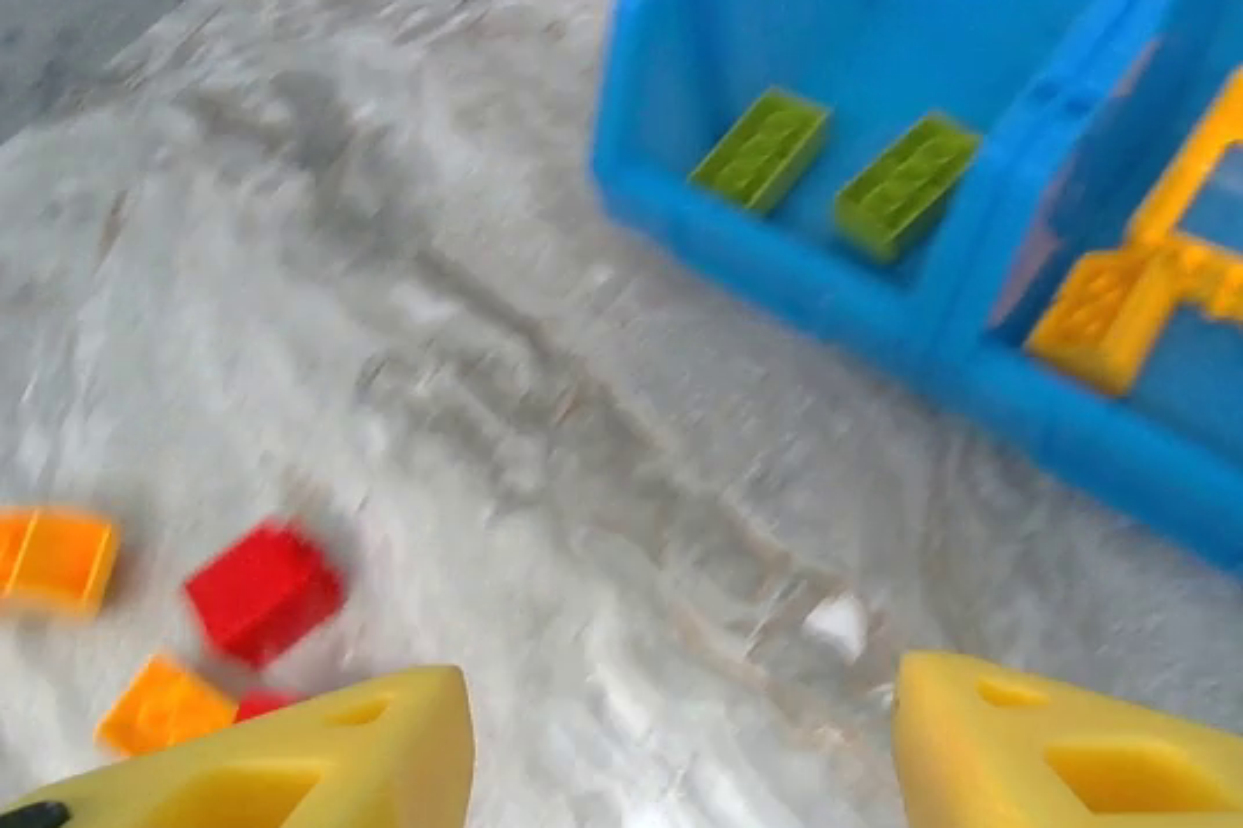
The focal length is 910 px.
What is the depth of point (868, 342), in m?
0.32
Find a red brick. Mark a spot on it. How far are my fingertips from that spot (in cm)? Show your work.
Where the fingertips would meet: at (681, 701), depth ≈ 9.3 cm
Red brick: at (267, 590), depth ≈ 31.3 cm
Ahead = object depth - fingertip depth = 31.3 - 9.3 = 22.0 cm
Right of the fingertips ≈ -14.1 cm
Down from the fingertips ≈ 4.5 cm
Distance = √(ahead² + right² + down²) = √(22.0² + (-14.1)² + 4.5²) = 26.5 cm
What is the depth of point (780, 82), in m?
0.41
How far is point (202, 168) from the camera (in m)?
0.47
